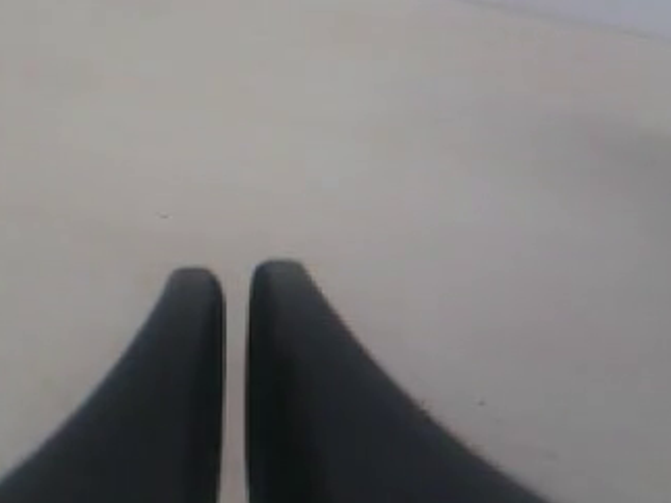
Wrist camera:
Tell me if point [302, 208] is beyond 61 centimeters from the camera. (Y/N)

N.

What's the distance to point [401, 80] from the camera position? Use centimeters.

58.0 centimeters.

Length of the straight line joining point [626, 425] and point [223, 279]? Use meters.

0.323 meters.

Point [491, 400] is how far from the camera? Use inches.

15.6 inches.

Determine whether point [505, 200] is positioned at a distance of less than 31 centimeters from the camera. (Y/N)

N.

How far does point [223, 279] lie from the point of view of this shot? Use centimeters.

11.0 centimeters.

